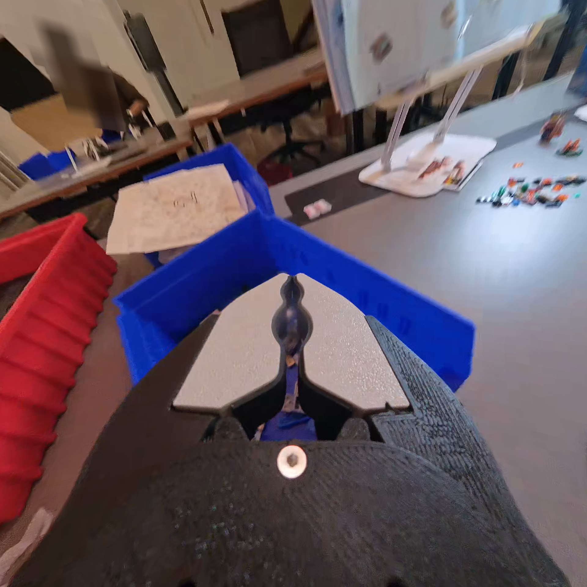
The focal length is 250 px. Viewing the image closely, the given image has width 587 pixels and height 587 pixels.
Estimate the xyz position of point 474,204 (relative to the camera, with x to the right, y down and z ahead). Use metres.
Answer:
(0.282, -0.139, 0.385)

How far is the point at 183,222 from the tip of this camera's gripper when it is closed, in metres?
0.332

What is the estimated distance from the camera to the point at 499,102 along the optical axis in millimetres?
581

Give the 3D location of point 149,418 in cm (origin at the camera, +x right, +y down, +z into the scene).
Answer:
(-3.6, 3.1, 6.1)

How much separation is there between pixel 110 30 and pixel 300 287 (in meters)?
4.822

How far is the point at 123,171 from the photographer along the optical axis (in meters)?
1.354

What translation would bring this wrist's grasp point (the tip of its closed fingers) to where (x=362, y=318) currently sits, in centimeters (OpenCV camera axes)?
(2.7, 1.9, -4.9)

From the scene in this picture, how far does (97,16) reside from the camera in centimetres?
286.5

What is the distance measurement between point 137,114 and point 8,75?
1.118 metres

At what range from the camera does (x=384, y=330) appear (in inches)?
3.55

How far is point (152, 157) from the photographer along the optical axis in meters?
1.340

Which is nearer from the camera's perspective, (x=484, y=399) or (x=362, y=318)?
(x=362, y=318)

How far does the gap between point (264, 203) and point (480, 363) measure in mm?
367

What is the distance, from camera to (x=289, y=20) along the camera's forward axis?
3.447 meters

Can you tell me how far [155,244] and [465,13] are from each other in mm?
520

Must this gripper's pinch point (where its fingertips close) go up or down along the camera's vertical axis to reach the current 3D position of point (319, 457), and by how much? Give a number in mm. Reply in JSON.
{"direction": "down", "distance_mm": 43}

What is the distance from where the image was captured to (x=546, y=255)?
0.297 meters

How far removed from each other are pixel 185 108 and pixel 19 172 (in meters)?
2.761

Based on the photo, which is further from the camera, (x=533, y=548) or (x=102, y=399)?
(x=102, y=399)

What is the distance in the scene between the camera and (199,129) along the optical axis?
400.1 cm

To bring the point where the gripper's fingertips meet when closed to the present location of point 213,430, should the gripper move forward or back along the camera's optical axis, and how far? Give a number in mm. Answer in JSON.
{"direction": "back", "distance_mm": 85}

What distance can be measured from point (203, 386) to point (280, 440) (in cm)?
20.5

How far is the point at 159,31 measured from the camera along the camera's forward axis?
4253 mm

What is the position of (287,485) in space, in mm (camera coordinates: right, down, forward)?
(-1, 36, 47)

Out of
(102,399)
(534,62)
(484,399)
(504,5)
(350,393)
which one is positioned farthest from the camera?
(534,62)

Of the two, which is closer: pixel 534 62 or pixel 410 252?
pixel 410 252

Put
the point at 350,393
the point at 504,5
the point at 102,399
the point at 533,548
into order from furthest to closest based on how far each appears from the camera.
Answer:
1. the point at 504,5
2. the point at 102,399
3. the point at 350,393
4. the point at 533,548
